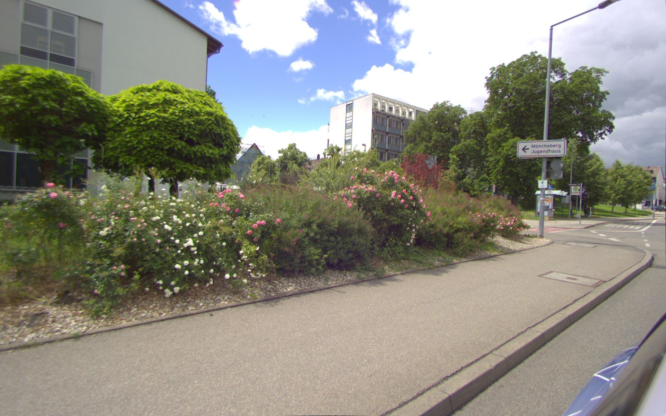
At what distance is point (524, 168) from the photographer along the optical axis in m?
37.2

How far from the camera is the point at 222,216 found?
17.2 ft

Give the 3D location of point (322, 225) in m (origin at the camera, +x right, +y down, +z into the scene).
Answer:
(-0.10, 0.37, 6.00)

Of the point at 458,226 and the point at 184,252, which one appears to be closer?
the point at 184,252

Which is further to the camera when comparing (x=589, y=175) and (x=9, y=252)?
(x=589, y=175)

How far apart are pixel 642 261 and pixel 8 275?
1267 centimetres

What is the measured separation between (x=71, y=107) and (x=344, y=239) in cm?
690

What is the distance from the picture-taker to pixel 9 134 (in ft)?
30.4

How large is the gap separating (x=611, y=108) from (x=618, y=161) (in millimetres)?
27973

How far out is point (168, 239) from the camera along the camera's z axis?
4.50 m

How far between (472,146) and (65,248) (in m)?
45.0

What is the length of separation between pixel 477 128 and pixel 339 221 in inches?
1754

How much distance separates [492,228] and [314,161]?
7218mm

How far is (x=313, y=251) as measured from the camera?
5551 mm

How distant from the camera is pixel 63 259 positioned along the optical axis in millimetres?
4058

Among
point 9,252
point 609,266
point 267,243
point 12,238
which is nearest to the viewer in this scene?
point 9,252

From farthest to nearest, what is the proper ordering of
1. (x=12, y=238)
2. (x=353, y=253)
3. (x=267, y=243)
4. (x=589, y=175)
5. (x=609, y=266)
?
(x=589, y=175)
(x=609, y=266)
(x=353, y=253)
(x=267, y=243)
(x=12, y=238)

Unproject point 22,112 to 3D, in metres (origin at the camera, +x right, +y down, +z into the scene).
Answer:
(-6.71, -1.94, 7.56)

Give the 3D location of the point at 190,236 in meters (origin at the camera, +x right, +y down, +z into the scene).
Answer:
(-1.81, 0.41, 4.50)

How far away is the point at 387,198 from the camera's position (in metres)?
6.87

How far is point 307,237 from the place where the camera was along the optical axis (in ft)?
18.9

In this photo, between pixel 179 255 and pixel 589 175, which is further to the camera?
pixel 589 175

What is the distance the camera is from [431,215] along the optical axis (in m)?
8.01
